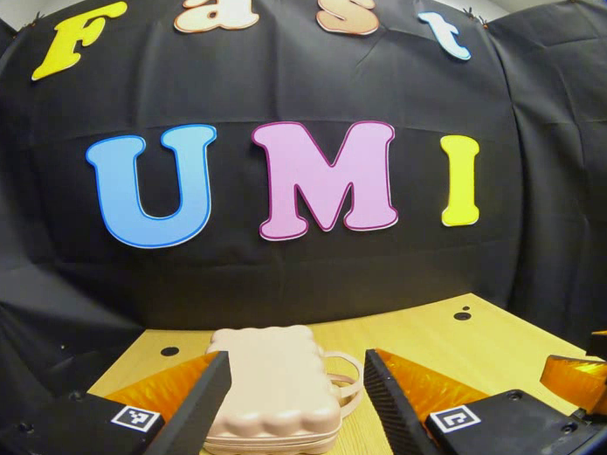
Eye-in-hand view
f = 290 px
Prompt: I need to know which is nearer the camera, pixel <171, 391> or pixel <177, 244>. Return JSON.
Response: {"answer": "pixel <171, 391>"}

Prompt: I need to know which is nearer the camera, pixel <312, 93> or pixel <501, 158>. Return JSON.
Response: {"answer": "pixel <312, 93>"}

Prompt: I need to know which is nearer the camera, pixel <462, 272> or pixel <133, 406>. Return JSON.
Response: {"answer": "pixel <133, 406>"}

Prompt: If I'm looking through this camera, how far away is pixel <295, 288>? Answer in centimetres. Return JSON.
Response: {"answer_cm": 73.1}

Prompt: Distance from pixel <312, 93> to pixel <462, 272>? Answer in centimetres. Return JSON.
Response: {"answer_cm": 76.4}

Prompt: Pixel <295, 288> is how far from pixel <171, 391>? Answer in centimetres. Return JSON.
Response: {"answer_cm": 65.3}

